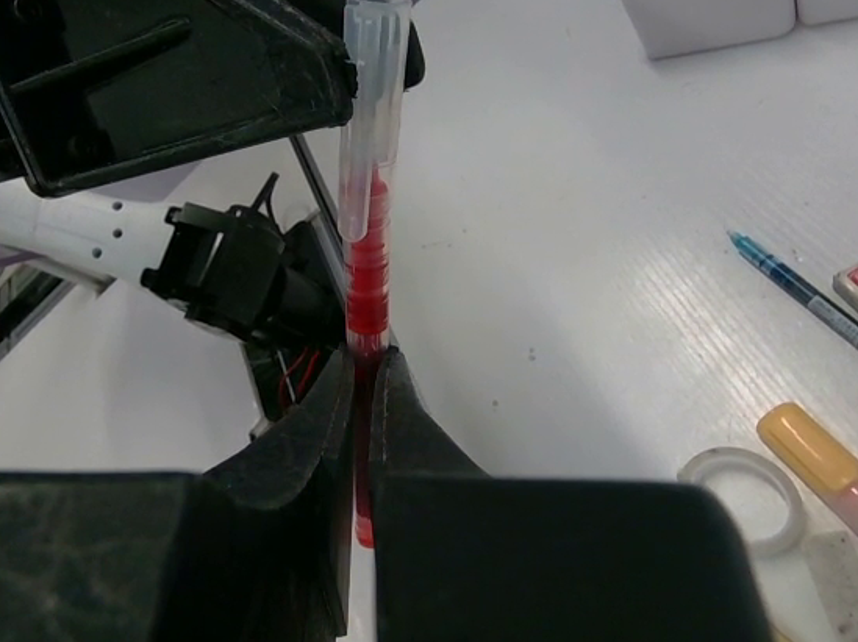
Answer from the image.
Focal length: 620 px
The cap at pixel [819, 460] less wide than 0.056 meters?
Yep.
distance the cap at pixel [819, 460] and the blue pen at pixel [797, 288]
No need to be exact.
Around 0.09 meters.
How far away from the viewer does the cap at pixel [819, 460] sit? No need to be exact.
Around 0.28 meters.
